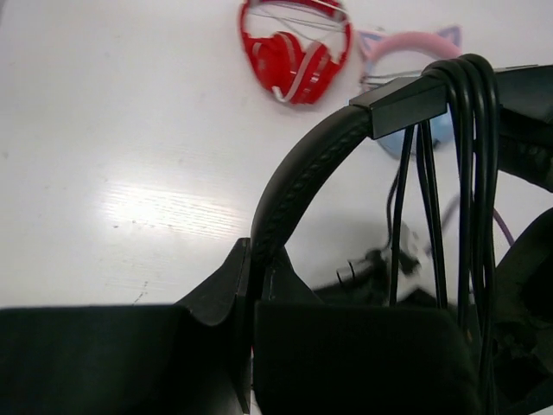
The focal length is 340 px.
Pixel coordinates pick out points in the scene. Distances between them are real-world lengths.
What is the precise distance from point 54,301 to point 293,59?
1.537ft

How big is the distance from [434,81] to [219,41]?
50.2 cm

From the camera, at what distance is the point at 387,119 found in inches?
4.07

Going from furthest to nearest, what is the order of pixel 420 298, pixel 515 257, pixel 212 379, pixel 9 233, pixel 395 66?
pixel 395 66 → pixel 9 233 → pixel 420 298 → pixel 515 257 → pixel 212 379

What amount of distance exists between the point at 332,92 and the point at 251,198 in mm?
216

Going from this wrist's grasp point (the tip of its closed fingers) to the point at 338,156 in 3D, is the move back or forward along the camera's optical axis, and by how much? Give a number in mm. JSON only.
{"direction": "back", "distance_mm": 43}

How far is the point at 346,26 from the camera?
528 millimetres

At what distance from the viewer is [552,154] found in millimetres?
113

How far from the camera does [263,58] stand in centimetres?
47.4

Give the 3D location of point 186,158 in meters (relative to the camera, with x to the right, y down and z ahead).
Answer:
(-0.135, -0.077, 0.505)

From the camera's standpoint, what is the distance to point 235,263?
0.12m

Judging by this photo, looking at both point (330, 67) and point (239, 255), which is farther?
point (330, 67)

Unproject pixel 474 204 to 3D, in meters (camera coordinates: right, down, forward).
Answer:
(0.063, -0.002, 0.107)

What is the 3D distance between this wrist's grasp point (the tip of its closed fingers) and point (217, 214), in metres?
0.36

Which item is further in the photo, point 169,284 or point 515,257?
point 169,284

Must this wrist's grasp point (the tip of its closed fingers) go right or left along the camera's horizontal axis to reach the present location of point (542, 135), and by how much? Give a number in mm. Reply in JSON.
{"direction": "right", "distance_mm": 93}

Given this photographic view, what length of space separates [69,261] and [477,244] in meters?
0.51

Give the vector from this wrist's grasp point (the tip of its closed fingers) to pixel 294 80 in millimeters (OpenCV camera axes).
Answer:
(31, -196, 319)

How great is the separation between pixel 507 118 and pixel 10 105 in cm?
59.8

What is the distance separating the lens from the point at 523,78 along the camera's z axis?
104mm

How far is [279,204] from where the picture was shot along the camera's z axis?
108 mm

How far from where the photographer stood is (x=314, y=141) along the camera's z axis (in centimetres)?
10.8

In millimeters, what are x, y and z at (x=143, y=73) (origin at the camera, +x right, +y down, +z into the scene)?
(-200, -208, 509)

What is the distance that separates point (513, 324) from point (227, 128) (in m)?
0.45

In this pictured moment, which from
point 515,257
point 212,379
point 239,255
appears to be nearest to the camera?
point 212,379

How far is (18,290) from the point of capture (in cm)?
46.0
